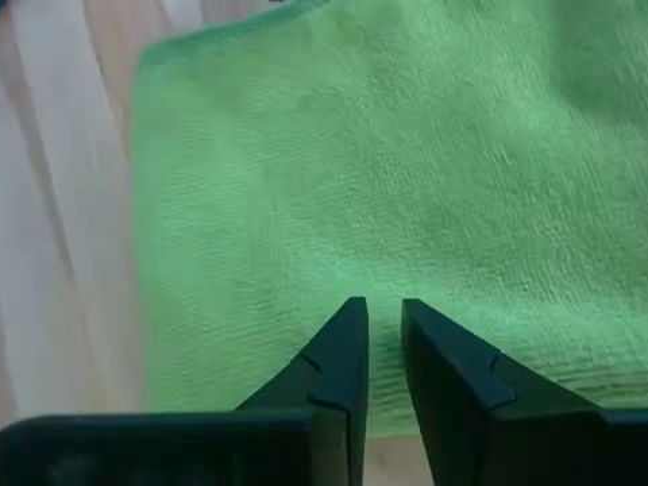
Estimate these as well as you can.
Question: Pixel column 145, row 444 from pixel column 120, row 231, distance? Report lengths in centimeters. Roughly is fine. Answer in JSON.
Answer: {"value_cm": 17}

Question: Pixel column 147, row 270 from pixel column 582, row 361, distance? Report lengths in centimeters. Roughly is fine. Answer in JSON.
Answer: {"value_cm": 14}

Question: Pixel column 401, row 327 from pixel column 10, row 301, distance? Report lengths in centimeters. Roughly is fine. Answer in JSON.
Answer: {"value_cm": 19}

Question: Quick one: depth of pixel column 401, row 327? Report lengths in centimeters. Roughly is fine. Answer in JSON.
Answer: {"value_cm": 12}

